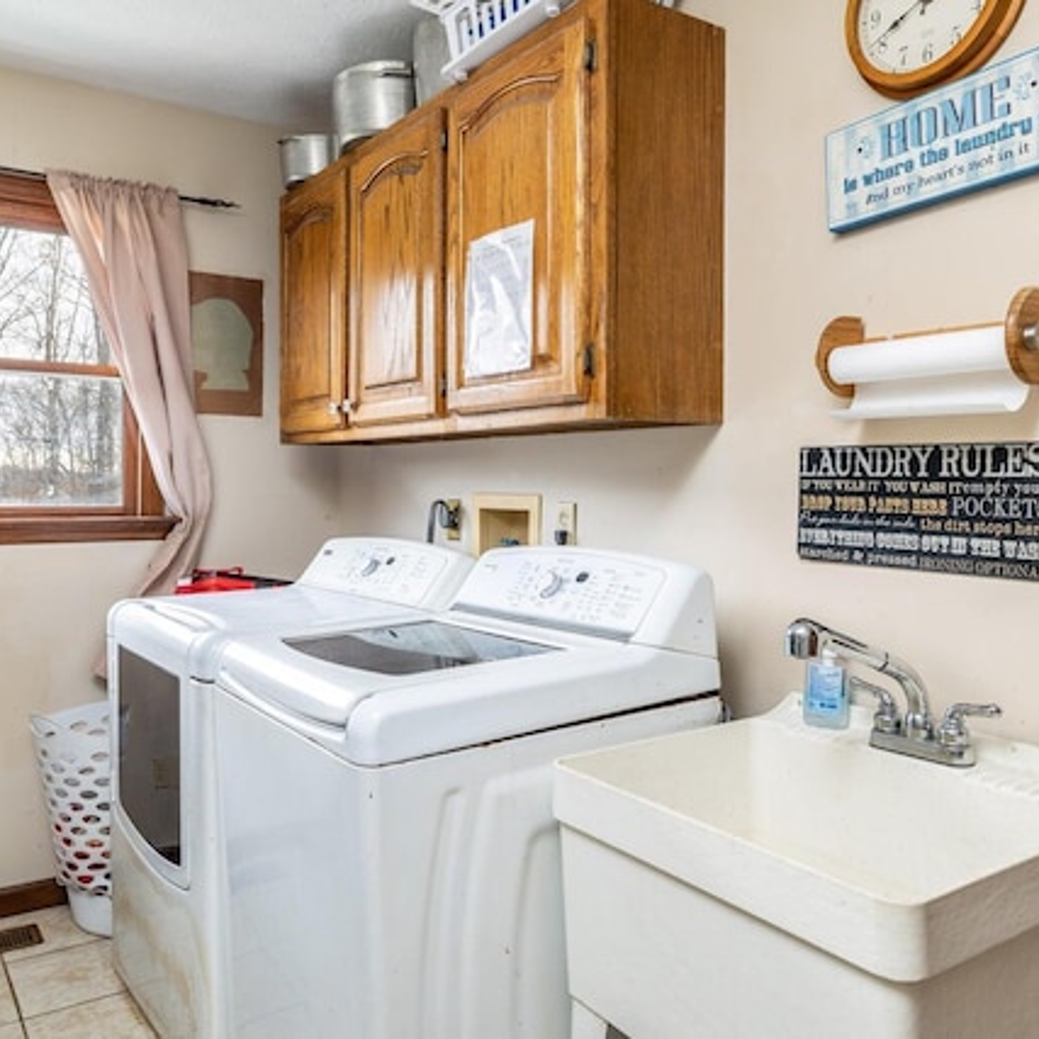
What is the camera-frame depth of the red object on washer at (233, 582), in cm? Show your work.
Edges: (174, 589), (292, 582)
Actual span parallel to the image plane ≈ 35.6 cm
Span in pixels = √((292 - 174)² + (589 - 582)²) = 118 px
Focal length ≈ 890 px
Distance from the camera = focal length · actual span / span in pixels = 890 · 35.6 / 118 = 268.5 cm
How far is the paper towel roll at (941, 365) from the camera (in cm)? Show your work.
Edges: (835, 412), (1031, 387)
Actual span parallel to the image plane ≈ 29.8 cm
Span in pixels = √((1031 - 835)² + (412 - 387)²) = 198 px
Distance from the camera = focal length · actual span / span in pixels = 890 · 29.8 / 198 = 133.9 cm
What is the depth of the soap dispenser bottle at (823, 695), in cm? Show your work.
Edges: (829, 651), (826, 729)
Actual span parallel to the image plane ≈ 12.9 cm
Span in pixels = √((829 - 826)² + (729 - 651)²) = 78 px
Distance from the camera = focal length · actual span / span in pixels = 890 · 12.9 / 78 = 147.2 cm
